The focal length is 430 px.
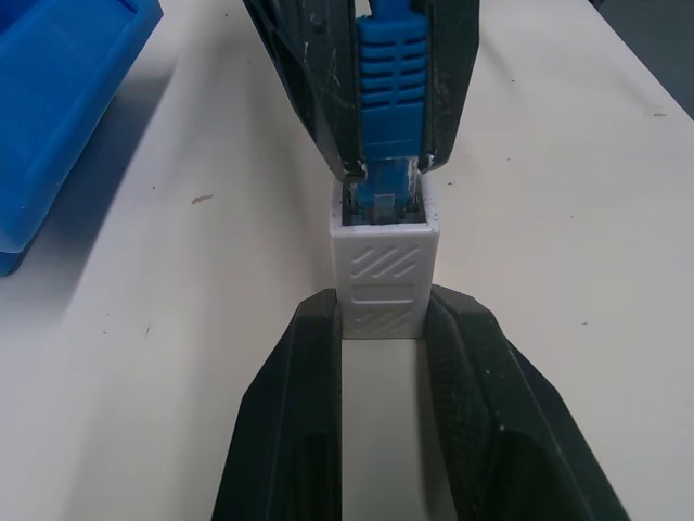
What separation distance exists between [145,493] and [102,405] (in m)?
0.024

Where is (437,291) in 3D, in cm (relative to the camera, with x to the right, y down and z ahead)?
(1.9, 0.6, 9.2)

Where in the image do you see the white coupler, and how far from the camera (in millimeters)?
[385, 264], 83 millimeters

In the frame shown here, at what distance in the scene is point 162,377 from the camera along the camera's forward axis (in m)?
0.100

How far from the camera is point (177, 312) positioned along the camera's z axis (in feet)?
0.361

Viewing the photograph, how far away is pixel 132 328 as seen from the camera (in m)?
0.108

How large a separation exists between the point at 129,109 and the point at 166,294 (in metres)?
0.097

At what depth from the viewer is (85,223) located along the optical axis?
13.2 centimetres

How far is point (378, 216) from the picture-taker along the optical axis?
0.271 ft

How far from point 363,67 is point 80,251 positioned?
0.104 m

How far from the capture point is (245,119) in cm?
16.2

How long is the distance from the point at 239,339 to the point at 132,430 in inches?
1.17

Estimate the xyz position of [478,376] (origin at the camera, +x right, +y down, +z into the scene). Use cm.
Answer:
(2.0, 1.7, 6.4)

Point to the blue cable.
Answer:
(387, 103)

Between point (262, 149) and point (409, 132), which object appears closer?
point (409, 132)

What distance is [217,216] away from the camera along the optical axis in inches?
5.15

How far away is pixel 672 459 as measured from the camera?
85mm

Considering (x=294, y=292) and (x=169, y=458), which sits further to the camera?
(x=294, y=292)

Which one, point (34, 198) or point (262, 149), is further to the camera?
point (262, 149)
